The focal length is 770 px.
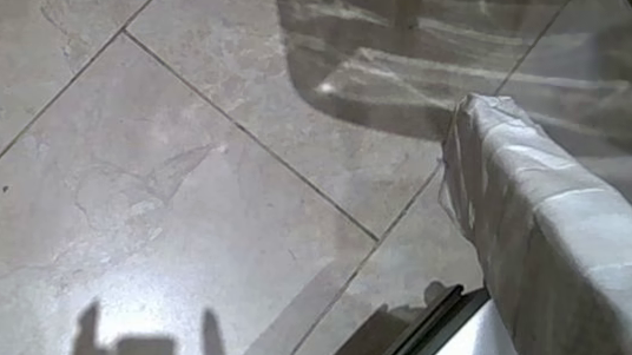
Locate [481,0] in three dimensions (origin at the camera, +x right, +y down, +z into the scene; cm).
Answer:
(17.5, -19.6, 89.7)

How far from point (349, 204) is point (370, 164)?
0.160ft

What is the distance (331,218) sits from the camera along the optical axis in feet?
2.638

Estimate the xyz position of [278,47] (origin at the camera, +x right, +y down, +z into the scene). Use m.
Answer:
(-0.043, -0.139, 0.831)

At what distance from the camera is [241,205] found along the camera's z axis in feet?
2.574

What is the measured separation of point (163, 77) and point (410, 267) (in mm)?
317

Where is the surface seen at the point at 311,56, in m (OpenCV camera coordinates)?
(-0.009, -0.130, 0.838)

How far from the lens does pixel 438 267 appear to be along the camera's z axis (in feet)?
2.686

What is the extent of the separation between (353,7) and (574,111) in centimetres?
25.8

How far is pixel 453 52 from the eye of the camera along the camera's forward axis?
2.872 ft

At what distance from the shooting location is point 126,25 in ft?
2.617

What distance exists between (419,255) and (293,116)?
189mm

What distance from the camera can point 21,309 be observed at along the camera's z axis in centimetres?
71.1

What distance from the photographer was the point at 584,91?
2.947ft

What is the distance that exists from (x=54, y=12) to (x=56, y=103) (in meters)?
0.103

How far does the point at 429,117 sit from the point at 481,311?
34.8 cm

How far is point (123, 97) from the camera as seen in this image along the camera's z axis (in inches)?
30.72

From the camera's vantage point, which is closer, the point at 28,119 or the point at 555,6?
the point at 28,119

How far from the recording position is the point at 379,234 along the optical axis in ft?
2.663

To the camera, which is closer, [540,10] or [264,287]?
[264,287]
